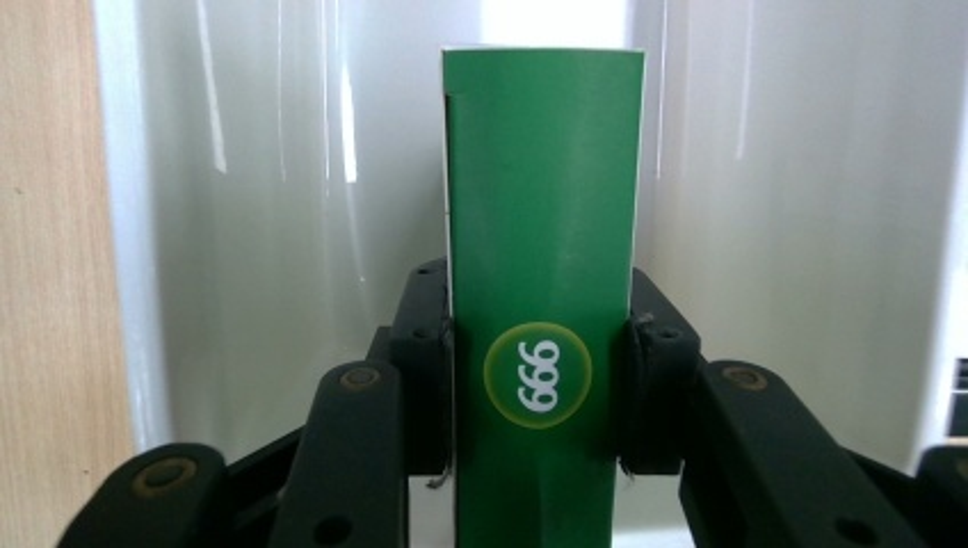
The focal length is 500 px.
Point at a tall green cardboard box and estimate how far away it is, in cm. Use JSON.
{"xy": [542, 103], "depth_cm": 7.3}
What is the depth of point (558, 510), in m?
0.087
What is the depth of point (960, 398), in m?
0.232
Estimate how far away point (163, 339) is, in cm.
21.4
